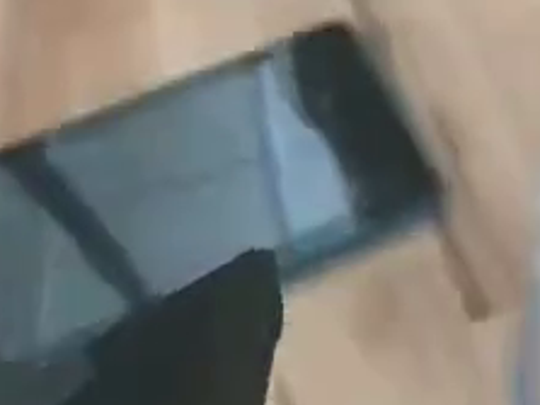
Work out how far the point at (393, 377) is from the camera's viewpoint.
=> The z-distance from the camera to the point at (393, 377) is 27.2 centimetres.
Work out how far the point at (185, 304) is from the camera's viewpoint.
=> The z-distance from the camera to the point at (185, 304) is 8.9 centimetres.
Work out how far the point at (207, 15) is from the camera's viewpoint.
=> The z-distance from the camera to the point at (207, 15) is 38.9 centimetres.
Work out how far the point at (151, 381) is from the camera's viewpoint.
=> The z-distance from the camera to the point at (151, 381) is 7.2 centimetres.
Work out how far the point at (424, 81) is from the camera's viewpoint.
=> The z-distance from the camera to the point at (424, 81) is 33.7 centimetres.
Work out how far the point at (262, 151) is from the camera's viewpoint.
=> The z-distance from the camera to the point at (262, 151) is 33.5 centimetres.
